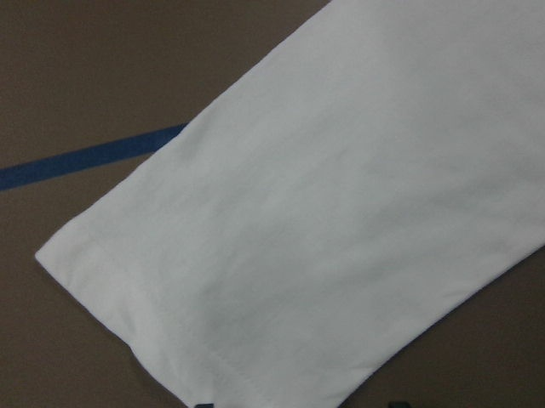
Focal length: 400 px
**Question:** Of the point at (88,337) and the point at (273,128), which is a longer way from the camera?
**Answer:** point at (273,128)

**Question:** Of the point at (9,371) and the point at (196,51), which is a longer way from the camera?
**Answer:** point at (196,51)

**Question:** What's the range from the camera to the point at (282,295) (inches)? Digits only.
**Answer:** 6.7

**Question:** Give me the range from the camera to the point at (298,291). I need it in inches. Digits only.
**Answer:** 6.7

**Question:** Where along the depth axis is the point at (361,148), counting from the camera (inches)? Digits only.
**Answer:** 7.3

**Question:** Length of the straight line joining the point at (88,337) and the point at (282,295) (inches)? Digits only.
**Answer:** 3.2

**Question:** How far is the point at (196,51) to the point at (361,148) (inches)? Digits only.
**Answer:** 3.7

